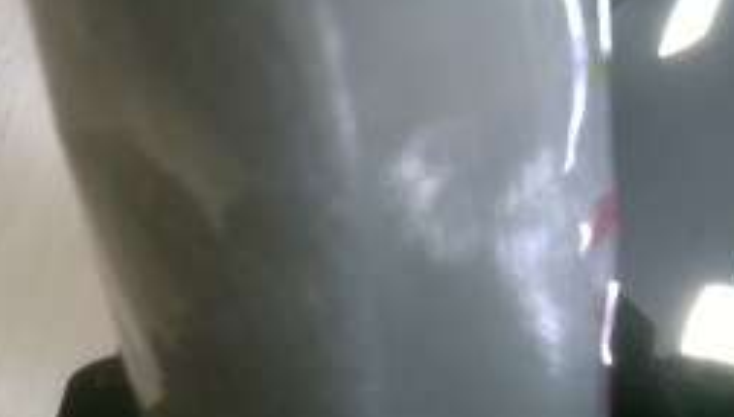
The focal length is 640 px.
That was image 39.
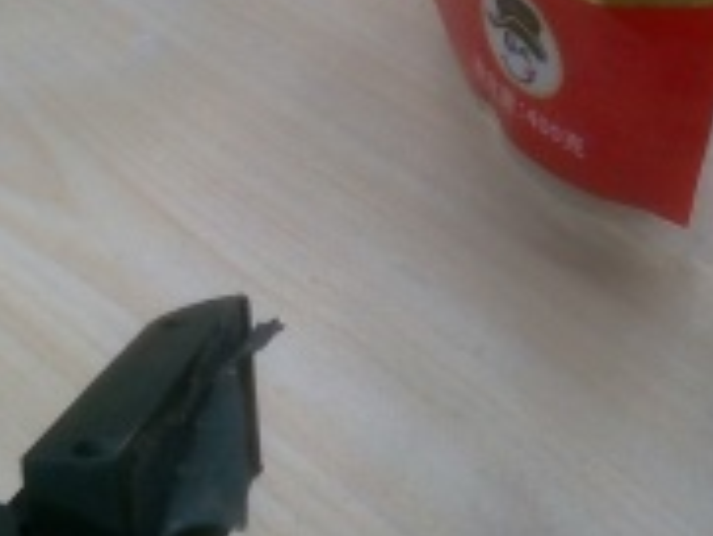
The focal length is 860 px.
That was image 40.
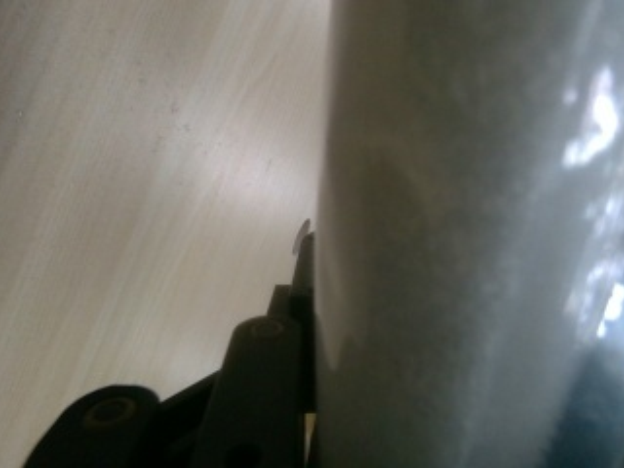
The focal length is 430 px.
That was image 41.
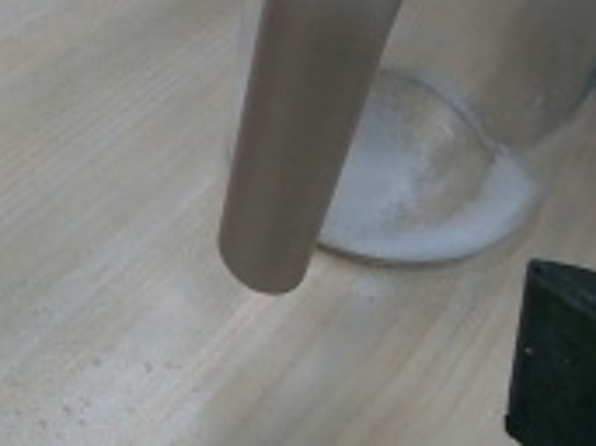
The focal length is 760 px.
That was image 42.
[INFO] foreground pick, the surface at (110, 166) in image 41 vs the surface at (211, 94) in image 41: surface at (110, 166) in image 41
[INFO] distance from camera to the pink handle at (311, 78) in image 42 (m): 0.1
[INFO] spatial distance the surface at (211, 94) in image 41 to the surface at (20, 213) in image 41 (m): 0.1
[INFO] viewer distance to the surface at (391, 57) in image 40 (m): 0.2
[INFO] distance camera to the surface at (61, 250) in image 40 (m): 0.2
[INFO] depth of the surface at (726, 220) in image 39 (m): 2.6
